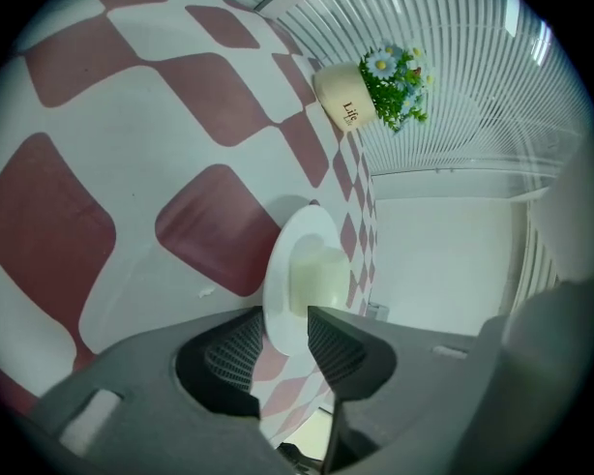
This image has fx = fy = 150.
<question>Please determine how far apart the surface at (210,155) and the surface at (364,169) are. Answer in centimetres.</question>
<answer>41.1 cm</answer>
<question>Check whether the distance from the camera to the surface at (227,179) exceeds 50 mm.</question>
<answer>Yes</answer>
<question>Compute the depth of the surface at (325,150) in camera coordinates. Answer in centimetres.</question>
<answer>19.5 cm</answer>
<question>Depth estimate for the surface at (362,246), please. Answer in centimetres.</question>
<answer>34.2 cm</answer>
